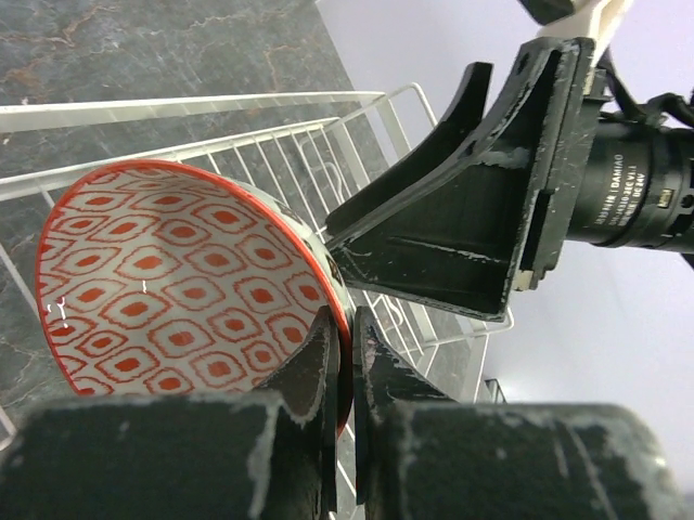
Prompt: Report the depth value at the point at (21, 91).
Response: approx. 22.6 centimeters

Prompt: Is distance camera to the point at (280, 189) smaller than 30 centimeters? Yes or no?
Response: no

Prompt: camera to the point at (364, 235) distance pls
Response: approx. 17.2 centimeters

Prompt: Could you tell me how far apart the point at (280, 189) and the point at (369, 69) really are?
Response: approx. 35.8 centimeters

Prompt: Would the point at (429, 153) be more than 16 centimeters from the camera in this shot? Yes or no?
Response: yes

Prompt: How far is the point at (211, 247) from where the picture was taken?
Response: approx. 15.7 centimeters

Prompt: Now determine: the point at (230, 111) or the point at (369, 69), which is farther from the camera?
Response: the point at (369, 69)

